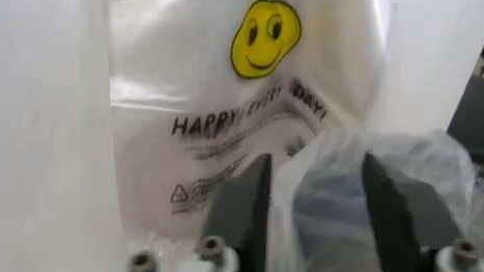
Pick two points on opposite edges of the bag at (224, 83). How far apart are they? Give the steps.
True size ≈ 25.7 cm
Opposite edges: (111, 83), (378, 83)
Size in the image = 378 - 111 = 267 px
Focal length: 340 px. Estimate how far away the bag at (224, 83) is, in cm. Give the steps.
Distance from the camera = focal length * true size / size in the image = 340 * 25.7 / 267 = 32.7 cm
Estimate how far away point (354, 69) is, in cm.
35.8
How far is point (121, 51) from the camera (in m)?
0.28
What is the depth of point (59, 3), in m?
0.27
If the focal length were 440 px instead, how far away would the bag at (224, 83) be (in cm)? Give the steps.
Distance from the camera = focal length * true size / size in the image = 440 * 25.7 / 267 = 42.4 cm
